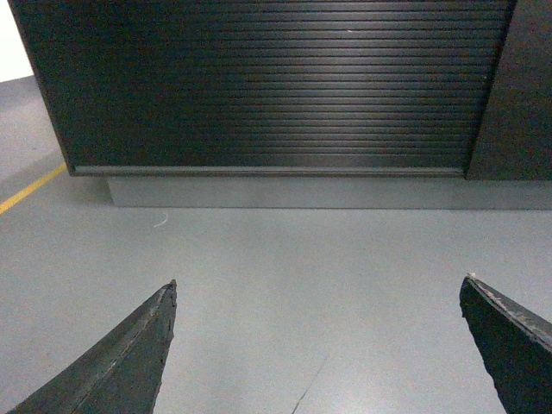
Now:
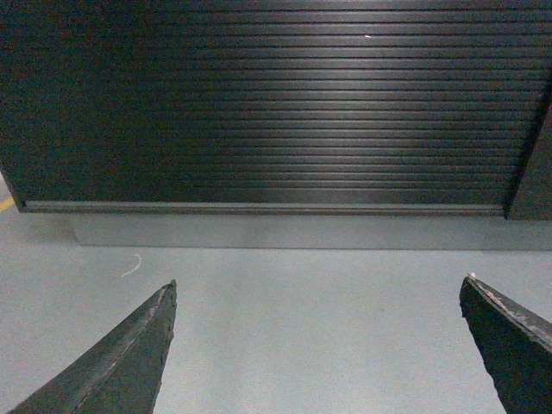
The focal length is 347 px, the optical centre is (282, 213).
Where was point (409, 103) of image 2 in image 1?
[384, 83]
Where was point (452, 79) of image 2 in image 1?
[417, 64]
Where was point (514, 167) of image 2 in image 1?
[469, 136]
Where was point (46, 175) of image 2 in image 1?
[93, 143]
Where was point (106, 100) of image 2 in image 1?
[146, 80]
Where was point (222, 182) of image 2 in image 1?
[236, 148]
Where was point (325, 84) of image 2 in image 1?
[319, 67]
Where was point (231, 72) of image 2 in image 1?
[246, 58]
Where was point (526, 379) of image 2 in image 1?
on the gripper
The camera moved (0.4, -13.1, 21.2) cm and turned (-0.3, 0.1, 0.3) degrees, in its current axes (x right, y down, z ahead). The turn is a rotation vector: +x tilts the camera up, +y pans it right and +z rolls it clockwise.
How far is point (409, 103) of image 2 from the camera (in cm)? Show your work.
Same point in image 1: (384, 83)
Lens distortion: small
Corrected for the turn = (384, 83) rotated by (0.3, -0.1, -0.3) degrees = (383, 80)
Disparity in x = 383 - 409 = -26 px
Pixels from centre = 383 - 282 = 101 px
Depth = (focal length * move right - pixels from centre * move ahead) / disparity = (347 * 0.4 - 101 * 21.2) / (-26) = (138.8 - 2141.2) / (-26) = -2002.4 / (-26) = 77.0 cm
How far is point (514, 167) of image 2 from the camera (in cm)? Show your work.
Same point in image 1: (469, 136)
Lens distortion: small
Corrected for the turn = (469, 136) rotated by (0.3, -0.1, -0.3) degrees = (468, 133)
Disparity in x = 468 - 514 = -46 px
Pixels from centre = 468 - 282 = 186 px
Depth = (focal length * move right - pixels from centre * move ahead) / disparity = (347 * 0.4 - 186 * 21.2) / (-46) = (138.8 - 3943.2) / (-46) = -3804.4 / (-46) = 82.7 cm
